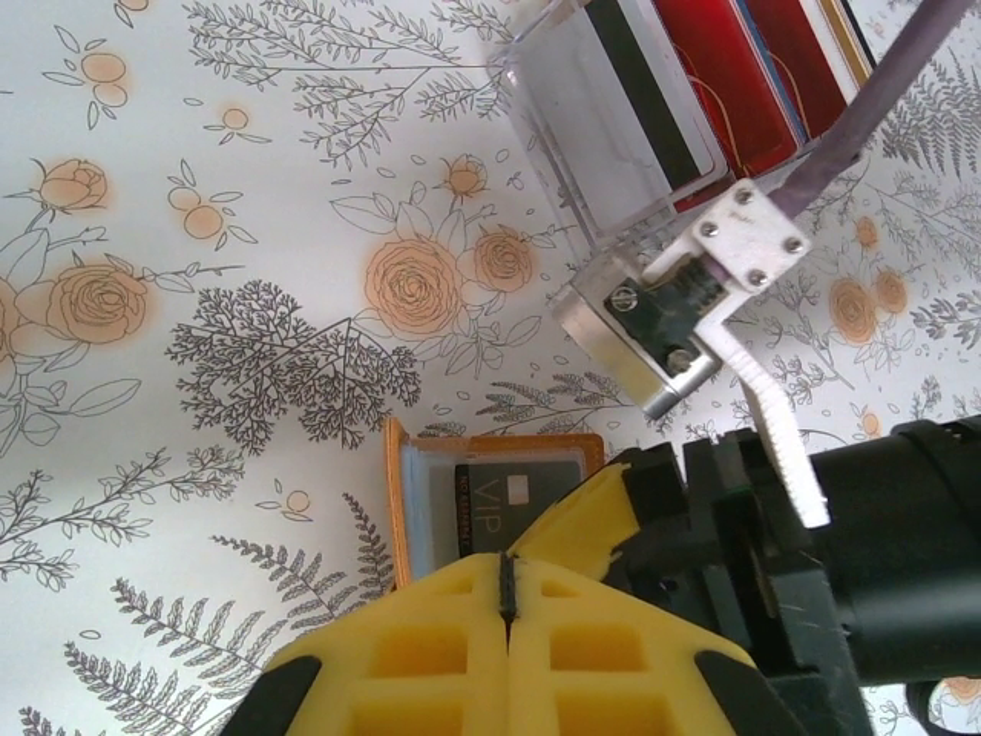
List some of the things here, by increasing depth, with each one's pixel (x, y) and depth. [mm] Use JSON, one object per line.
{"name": "red wallet", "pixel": [796, 52], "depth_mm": 238}
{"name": "red wallet", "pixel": [756, 134], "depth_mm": 243}
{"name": "clear plastic box", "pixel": [618, 131], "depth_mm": 248}

